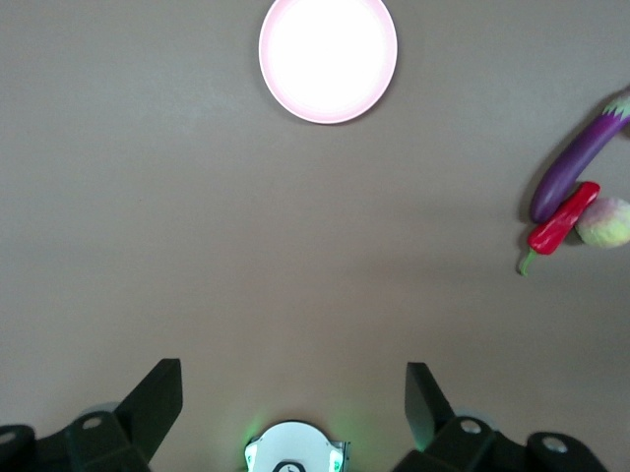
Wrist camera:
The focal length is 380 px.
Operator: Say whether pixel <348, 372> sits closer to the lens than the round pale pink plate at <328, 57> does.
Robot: no
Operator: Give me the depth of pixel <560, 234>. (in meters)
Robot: approximately 0.591 m
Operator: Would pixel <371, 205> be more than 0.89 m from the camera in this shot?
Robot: no
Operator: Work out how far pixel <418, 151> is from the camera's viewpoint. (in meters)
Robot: approximately 0.597 m
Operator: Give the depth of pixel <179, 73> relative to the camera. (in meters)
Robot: approximately 0.582 m
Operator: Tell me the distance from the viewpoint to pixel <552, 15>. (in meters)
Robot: approximately 0.547 m
